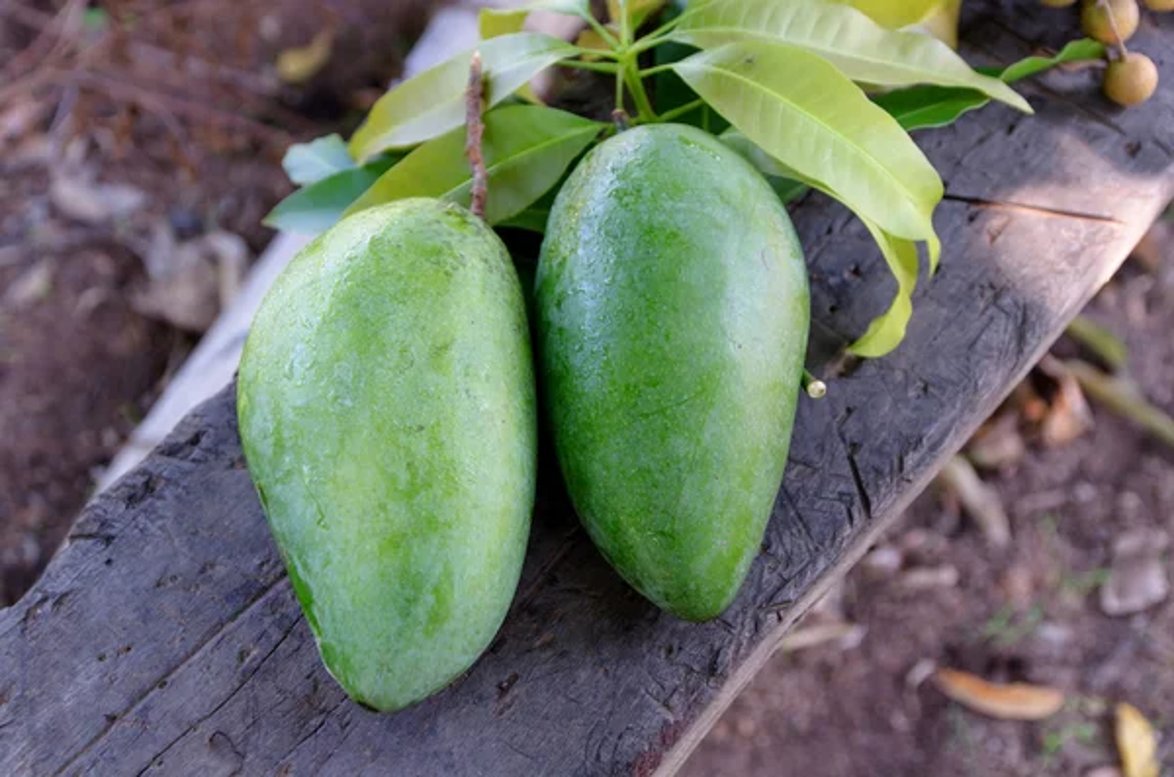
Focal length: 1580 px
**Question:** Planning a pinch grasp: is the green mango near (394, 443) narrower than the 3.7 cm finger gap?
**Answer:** no

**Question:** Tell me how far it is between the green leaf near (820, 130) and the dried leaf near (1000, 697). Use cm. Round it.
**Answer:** 29

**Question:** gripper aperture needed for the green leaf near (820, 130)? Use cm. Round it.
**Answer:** 3

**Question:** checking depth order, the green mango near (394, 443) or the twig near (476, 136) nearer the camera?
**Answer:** green mango

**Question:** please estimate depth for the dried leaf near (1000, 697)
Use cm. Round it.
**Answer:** 63

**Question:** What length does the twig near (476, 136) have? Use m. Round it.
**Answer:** 0.05

